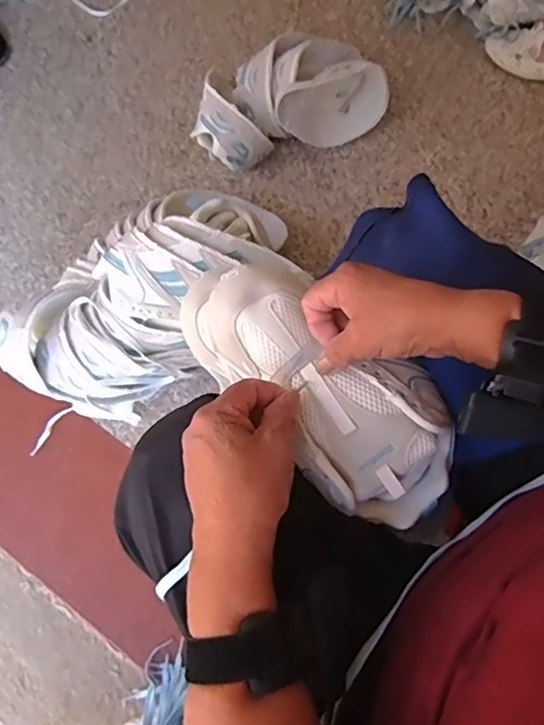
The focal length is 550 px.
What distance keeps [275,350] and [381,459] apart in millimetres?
108

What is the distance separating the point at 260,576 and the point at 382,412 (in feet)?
0.46

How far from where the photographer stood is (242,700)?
11.07 inches

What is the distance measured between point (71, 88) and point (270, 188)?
0.43 m

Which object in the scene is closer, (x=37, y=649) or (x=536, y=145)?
(x=37, y=649)

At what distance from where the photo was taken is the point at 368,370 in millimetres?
397

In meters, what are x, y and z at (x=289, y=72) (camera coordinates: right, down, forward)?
(0.030, -0.463, 0.866)

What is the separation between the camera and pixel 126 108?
102.6cm

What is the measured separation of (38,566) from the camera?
32.68 inches

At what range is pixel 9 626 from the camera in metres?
0.83

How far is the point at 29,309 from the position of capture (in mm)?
688

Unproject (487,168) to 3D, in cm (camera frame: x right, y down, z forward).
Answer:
(37.8, -34.0, 93.3)

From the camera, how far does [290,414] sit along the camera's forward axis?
36.7cm

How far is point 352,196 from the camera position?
3.088 feet

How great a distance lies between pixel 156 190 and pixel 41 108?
282 mm

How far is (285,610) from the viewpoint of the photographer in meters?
0.32

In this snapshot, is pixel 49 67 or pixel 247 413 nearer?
pixel 247 413

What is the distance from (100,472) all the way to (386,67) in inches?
34.36

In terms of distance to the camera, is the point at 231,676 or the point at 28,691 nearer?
the point at 231,676

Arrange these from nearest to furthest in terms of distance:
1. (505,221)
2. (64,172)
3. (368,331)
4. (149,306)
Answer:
(368,331) → (149,306) → (505,221) → (64,172)

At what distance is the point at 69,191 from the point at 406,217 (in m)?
0.71

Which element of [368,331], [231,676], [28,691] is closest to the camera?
[231,676]

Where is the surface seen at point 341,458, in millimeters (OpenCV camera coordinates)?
(50, 68, 395)
